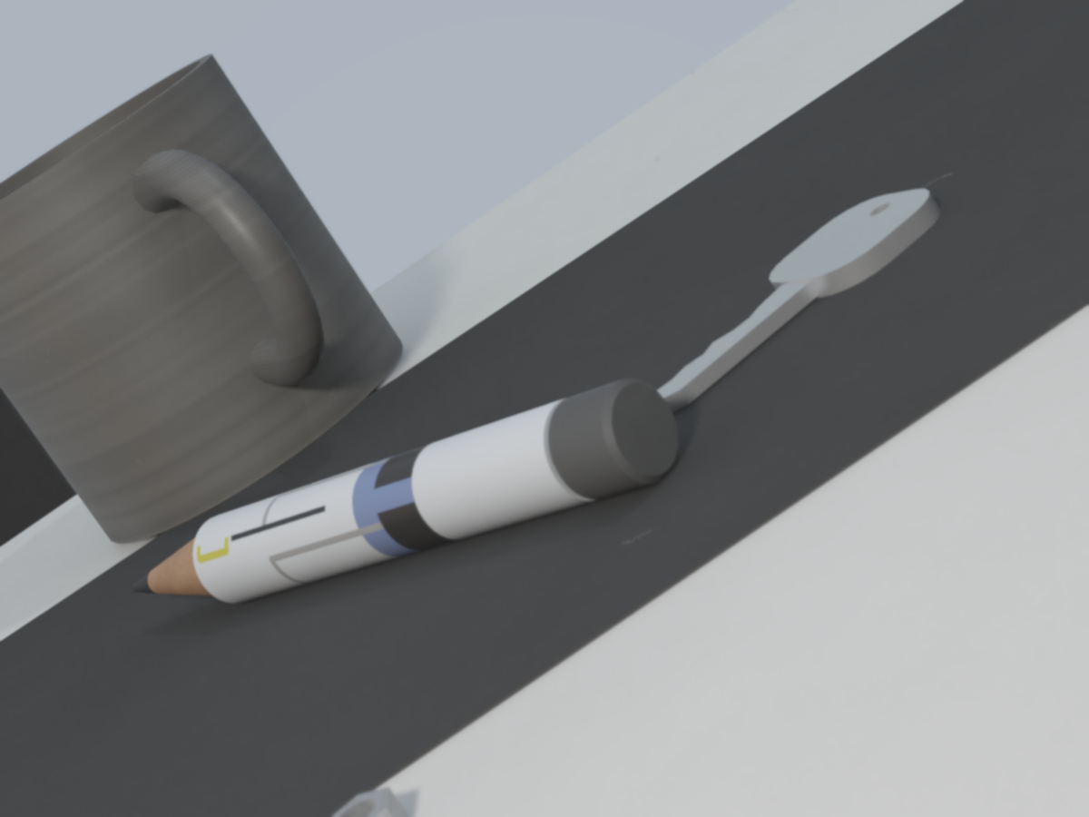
1. Tell me the distance from the viewpoint to the mug at (173, 310).
0.473 m
2. Estimate, in the real 3D scene, the distance from the marker at (431, 496) to the mug at (173, 310).
0.138 m
3. does the camera sit more than 0.2 m from the surface at (578, 383)
Reply YES or NO.
YES
4. Which is more close to camera, the surface at (83, 274) or the marker at (431, 496)?
the marker at (431, 496)
5. Tell me: the surface at (194, 384) or the key at (814, 277), which is nearer the camera?
the key at (814, 277)
6. What's the distance from my viewpoint to the surface at (967, 799)?
0.209 m
